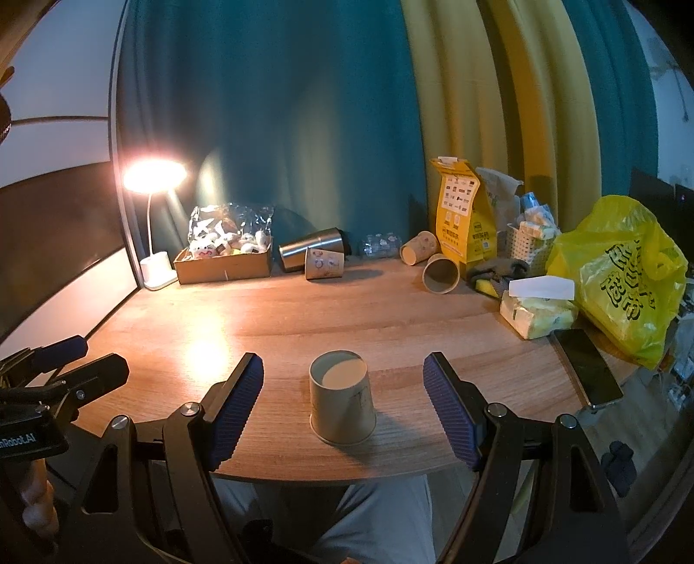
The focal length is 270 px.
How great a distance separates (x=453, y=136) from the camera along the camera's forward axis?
1.943ft

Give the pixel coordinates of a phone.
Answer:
[588,367]

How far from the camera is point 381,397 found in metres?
0.295

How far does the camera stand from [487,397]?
26.8 cm

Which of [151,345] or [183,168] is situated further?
[183,168]

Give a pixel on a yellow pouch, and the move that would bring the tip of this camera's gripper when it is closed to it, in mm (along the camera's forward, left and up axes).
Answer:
[460, 217], offset (393, -248, 179)

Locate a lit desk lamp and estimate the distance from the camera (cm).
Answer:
(155, 175), 50.8 cm

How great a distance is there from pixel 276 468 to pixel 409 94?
0.798 metres

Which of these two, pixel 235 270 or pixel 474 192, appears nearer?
pixel 474 192

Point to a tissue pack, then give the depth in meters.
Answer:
(538, 310), 0.330 meters

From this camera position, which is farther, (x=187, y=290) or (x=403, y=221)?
(x=403, y=221)

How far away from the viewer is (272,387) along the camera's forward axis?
317mm

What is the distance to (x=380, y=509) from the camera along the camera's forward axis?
0.930 ft

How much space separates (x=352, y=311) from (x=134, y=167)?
0.602m

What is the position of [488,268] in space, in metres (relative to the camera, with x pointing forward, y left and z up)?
(0.474, -0.286, 0.031)

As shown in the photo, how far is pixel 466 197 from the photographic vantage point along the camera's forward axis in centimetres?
50.3

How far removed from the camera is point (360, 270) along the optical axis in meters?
0.633

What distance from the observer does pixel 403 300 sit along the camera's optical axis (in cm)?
49.8

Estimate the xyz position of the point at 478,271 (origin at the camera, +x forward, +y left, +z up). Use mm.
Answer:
(496, -273, 26)

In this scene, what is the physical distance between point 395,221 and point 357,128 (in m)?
0.270

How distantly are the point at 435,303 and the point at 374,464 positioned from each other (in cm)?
32.8

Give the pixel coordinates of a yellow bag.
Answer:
[625,278]

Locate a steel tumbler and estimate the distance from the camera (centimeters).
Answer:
(314, 242), 63.5 centimeters
